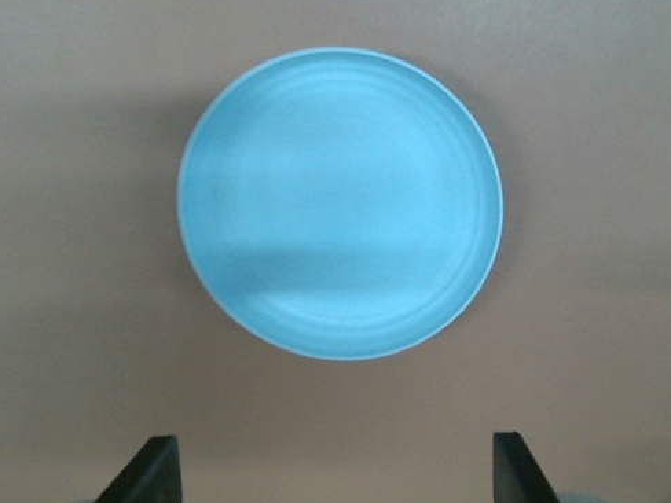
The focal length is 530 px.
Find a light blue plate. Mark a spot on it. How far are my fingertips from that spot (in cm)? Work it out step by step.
Where the fingertips would meet: pixel (338, 440), depth ~ 16.4 cm
Light blue plate: pixel (340, 186), depth ~ 33.9 cm
Forward = object depth - fingertip depth = 33.9 - 16.4 = 17.5 cm
Right of the fingertips ~ -1.0 cm
Down from the fingertips ~ -9.8 cm
Distance = sqrt(forward**2 + right**2 + down**2) = sqrt(17.5**2 + (-1.0)**2 + (-9.8)**2) = 20.1 cm
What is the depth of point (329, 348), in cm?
36.6
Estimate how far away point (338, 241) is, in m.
0.352
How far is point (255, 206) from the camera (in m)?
0.346
